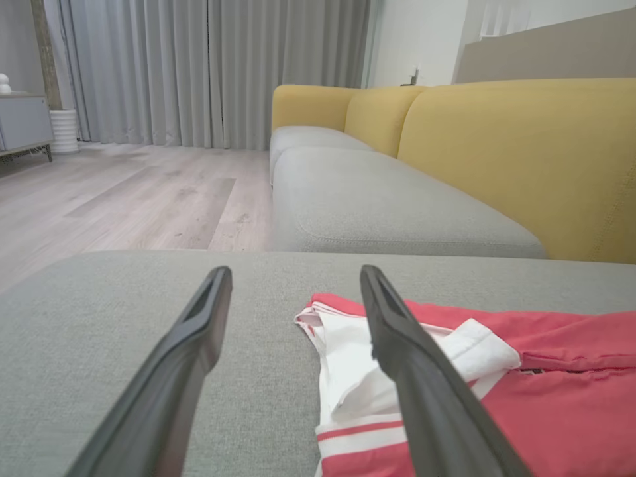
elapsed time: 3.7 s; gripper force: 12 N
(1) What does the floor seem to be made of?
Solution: Wood or wood-look planks
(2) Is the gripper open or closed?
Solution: It is open.
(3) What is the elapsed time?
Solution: The elapsed time is 3.7 s.
(4) In this picture, how far from the camera is pixel (417, 301)? Give it in centimeters. Return JSON.
Solution: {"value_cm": 34.1}
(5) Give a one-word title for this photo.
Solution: Lounge
